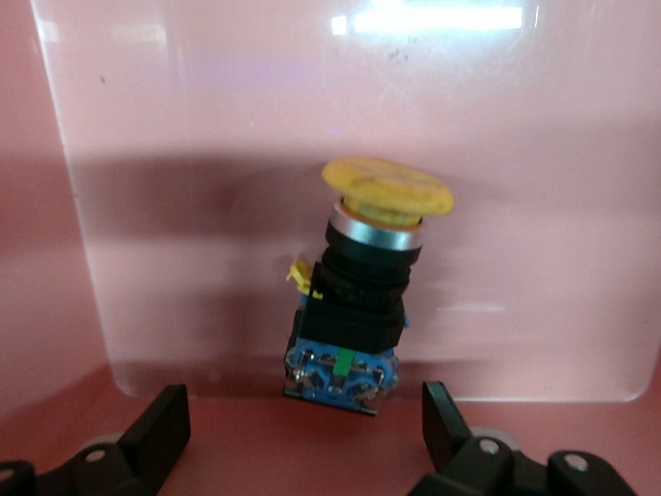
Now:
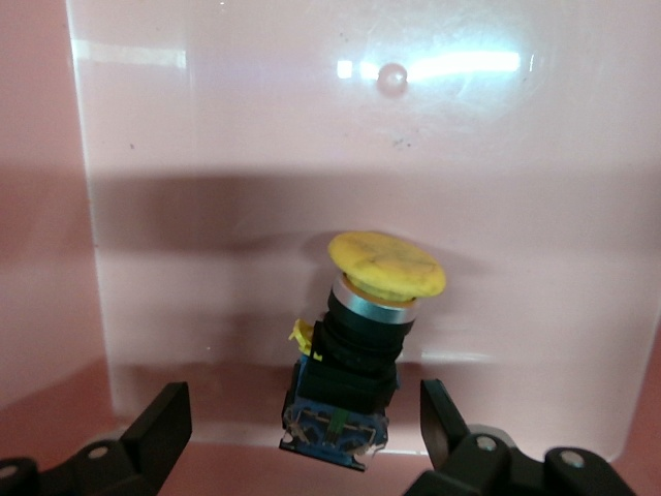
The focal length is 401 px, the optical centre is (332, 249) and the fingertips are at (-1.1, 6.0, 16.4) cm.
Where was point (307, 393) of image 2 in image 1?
[308, 335]
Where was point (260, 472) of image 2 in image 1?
[265, 424]
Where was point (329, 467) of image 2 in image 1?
[338, 413]
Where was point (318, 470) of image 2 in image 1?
[326, 417]
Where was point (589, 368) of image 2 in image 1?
[610, 302]
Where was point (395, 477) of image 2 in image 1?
[407, 422]
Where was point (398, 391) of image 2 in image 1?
[406, 329]
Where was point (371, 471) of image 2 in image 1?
[382, 416]
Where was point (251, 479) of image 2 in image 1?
[256, 430]
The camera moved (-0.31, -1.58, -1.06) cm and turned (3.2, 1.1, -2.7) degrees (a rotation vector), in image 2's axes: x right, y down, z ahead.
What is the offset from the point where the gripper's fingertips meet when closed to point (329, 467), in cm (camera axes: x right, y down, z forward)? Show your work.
Match in image 1: (338, 413)
Lens distortion: small
Corrected for the turn = (338, 413) rotated by (-3.2, -1.1, 2.7) degrees = (322, 440)
Parallax in y = 440 - 467 = -27 px
Pixels from centre = 440 - 249 = 191 px
Depth = (focal length · move down - pixels from centre · move ahead) / parallax = (401 · (-1.58) - 191 · (-1.06)) / (-27) = (-633.58 - (-202.46)) / (-27) = -431.12 / (-27) = 16.0 cm
Right of the camera = (x - centre x) · depth / focal length = (329 - 332) · 16.0 / 401 = -0.1 cm
Down from the camera = (y - centre y) · depth / focal length = (467 - 249) · 16.0 / 401 = 8.7 cm
From the fingertips = (right, down, depth) - fingertips = (-0.1, 8.7, 16.0) - (-1.1, 6.0, 16.4) = (1.0, 2.7, -0.4) cm
Is that point where the fingertips would close? no
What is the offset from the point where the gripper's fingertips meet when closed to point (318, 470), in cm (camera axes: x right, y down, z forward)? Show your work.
Match in image 1: (326, 417)
Lens distortion: small, but the parallax is too slight for a reliable depth
Estimated depth ≈ 16.4 cm
Right of the camera = (x - centre x) · depth / focal length = (318 - 332) · 16.4 / 401 = -0.6 cm
Down from the camera = (y - centre y) · depth / focal length = (470 - 249) · 16.4 / 401 = 9.0 cm
From the fingertips = (right, down, depth) - fingertips = (-0.6, 9.0, 16.4) - (-1.1, 6.0, 16.4) = (0.5, 3.0, 0.0) cm
Is that point where the fingertips would close? no
